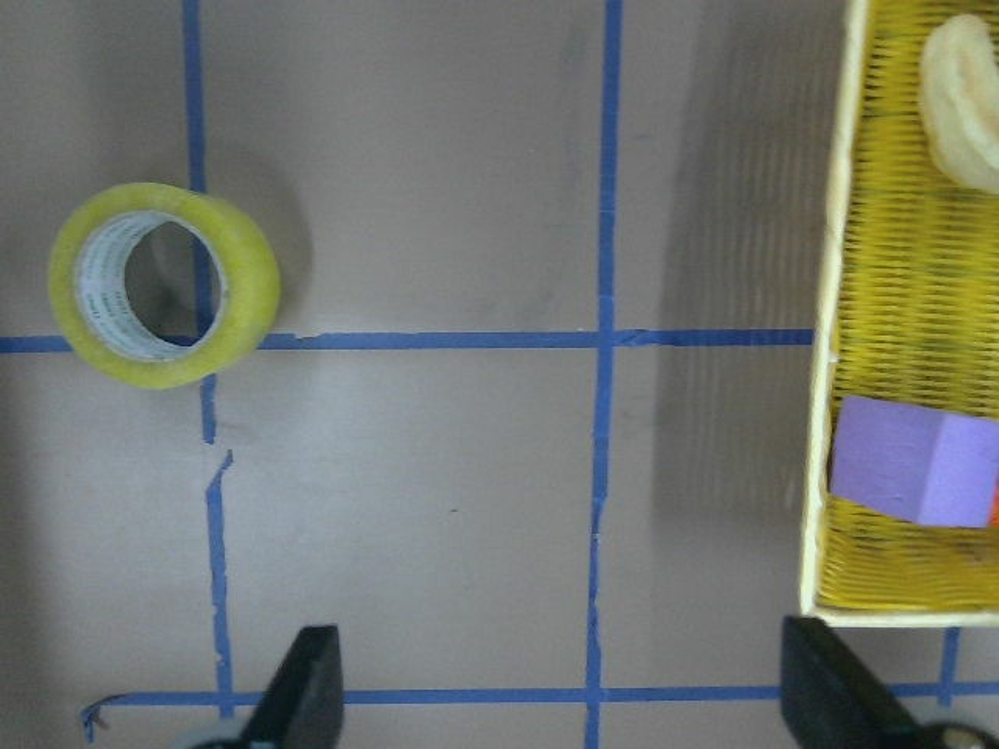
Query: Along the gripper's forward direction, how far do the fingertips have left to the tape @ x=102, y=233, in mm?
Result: 242
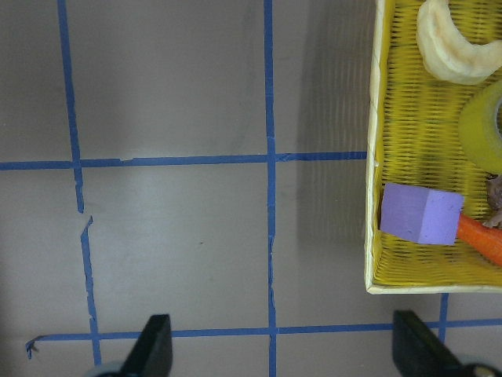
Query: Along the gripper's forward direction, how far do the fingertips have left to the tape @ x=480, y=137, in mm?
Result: 254
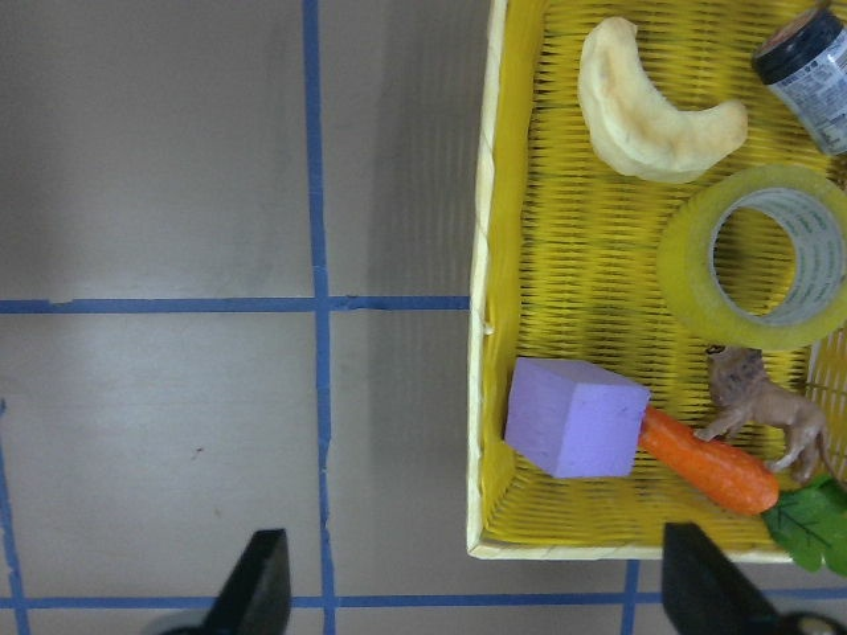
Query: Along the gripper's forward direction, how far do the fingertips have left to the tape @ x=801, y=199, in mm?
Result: 224
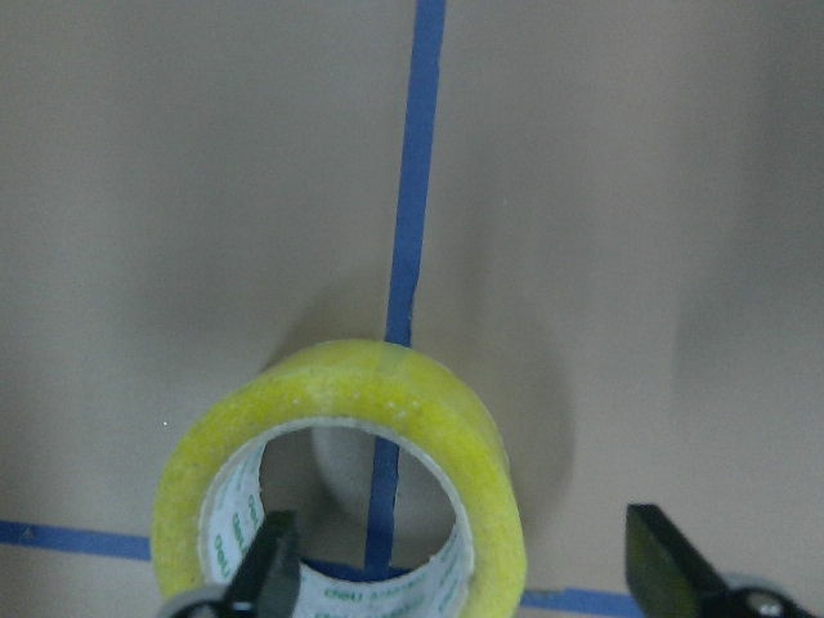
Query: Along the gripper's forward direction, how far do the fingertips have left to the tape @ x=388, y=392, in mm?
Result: 7
